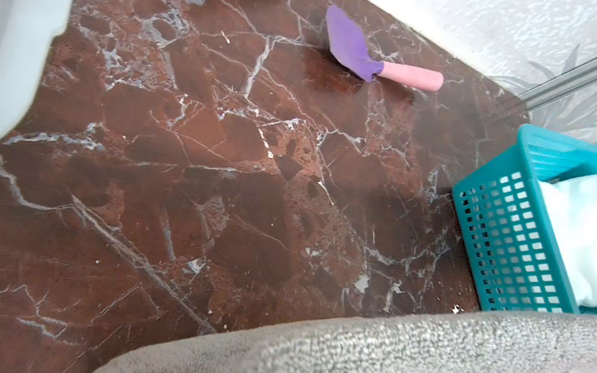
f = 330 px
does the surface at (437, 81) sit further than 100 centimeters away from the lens No.
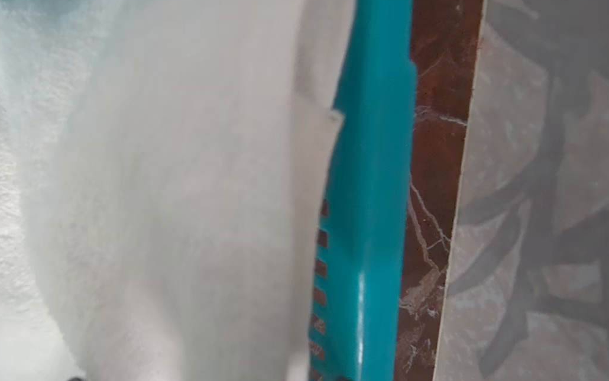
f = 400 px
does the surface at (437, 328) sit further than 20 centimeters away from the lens Yes.
